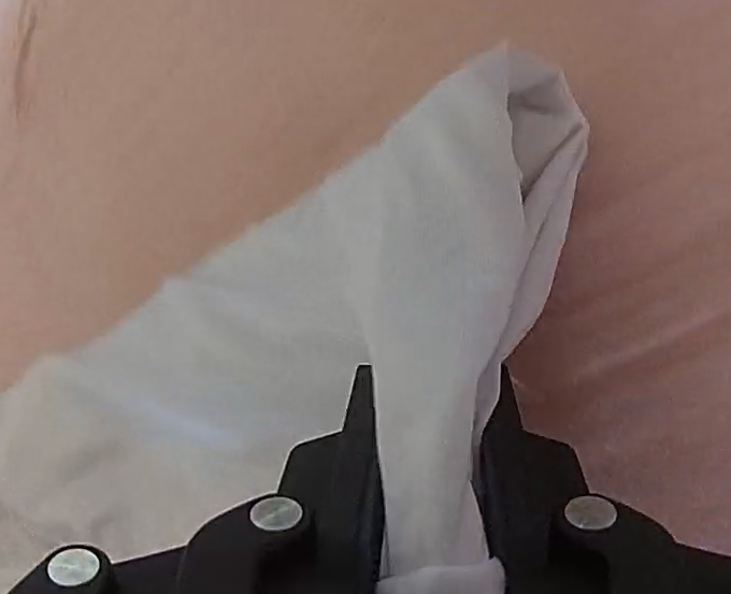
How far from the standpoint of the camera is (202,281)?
20.7 cm

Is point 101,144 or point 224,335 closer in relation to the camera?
point 224,335

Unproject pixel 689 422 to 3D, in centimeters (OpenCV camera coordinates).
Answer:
(5.6, 2.4, 10.5)

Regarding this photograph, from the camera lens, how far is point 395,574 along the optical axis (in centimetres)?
7.8

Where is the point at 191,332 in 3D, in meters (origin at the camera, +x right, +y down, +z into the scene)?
(-0.055, 0.012, 0.205)

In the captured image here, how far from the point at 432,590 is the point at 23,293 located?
353 millimetres

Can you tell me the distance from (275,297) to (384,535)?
4.09 inches

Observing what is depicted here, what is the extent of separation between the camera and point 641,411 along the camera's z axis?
112mm

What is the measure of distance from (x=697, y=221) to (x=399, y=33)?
0.101 m

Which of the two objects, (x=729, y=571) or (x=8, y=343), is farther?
(x=8, y=343)

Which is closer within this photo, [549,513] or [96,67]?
[549,513]

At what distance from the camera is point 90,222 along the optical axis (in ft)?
0.975

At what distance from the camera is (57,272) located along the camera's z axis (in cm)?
31.7

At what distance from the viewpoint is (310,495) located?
8.5 centimetres

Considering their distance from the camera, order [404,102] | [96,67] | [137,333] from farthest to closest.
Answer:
1. [96,67]
2. [137,333]
3. [404,102]

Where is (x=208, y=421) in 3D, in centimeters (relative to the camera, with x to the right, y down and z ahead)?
(-4.4, 3.5, 17.9)

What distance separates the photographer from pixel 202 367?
195 mm

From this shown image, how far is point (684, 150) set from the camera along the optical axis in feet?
0.369

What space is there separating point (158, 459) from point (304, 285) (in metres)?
0.073

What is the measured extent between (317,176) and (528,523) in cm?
12.8

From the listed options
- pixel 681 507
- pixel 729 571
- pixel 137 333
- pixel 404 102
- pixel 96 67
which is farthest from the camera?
pixel 96 67

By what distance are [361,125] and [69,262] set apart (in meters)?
0.199

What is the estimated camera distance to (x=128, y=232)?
0.264 metres
